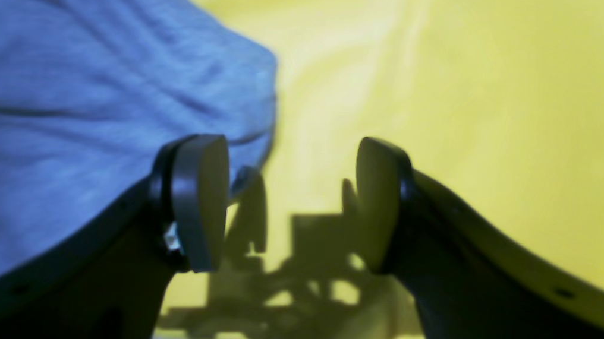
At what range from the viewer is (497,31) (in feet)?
0.768

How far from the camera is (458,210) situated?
77 mm

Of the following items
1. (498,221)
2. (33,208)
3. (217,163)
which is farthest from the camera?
(498,221)

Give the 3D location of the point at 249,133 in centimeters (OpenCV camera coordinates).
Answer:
(-3.2, -2.2, 19.3)

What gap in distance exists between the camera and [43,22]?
17.0cm

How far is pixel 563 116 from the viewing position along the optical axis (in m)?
0.247

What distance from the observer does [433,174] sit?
0.736 ft

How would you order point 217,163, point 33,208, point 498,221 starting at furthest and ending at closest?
1. point 498,221
2. point 33,208
3. point 217,163

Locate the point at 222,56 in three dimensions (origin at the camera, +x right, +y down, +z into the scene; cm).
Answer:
(-4.7, -6.7, 19.0)

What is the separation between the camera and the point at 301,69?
203mm

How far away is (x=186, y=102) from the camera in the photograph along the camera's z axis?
18.5 cm

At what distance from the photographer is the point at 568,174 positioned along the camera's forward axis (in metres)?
0.248

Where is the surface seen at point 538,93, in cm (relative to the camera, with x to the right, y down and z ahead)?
(17.1, -5.5, 24.2)

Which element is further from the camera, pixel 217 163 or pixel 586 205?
pixel 586 205

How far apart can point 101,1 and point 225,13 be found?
6.7 cm

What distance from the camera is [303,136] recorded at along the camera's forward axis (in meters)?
0.203

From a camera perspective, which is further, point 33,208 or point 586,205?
point 586,205

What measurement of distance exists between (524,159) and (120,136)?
0.882 ft

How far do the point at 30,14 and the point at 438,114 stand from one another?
0.816ft

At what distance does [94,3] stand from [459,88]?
0.756 feet

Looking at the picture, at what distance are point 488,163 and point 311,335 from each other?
16.9 cm

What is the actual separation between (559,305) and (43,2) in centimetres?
24.1
